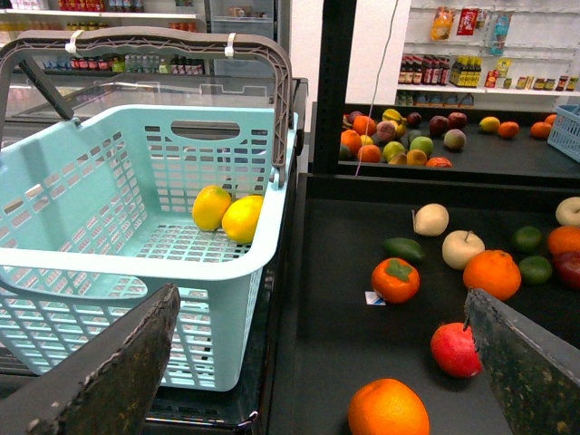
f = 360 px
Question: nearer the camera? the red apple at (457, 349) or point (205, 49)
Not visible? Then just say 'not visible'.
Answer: point (205, 49)

